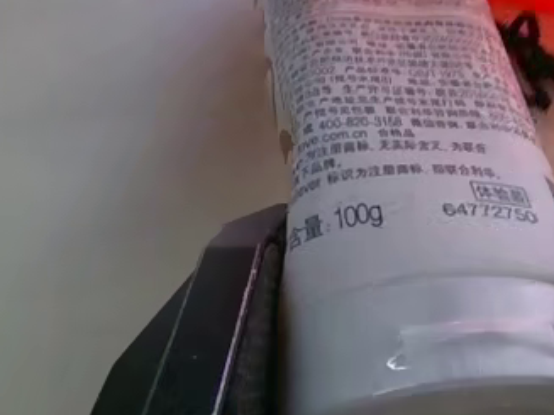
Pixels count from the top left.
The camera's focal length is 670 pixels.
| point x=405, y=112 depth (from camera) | 9.0 centimeters |
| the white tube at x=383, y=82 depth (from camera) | 9.7 centimeters |
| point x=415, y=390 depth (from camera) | 6.3 centimeters |
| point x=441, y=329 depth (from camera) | 6.6 centimeters |
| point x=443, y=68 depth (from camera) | 9.9 centimeters |
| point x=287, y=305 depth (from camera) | 7.8 centimeters |
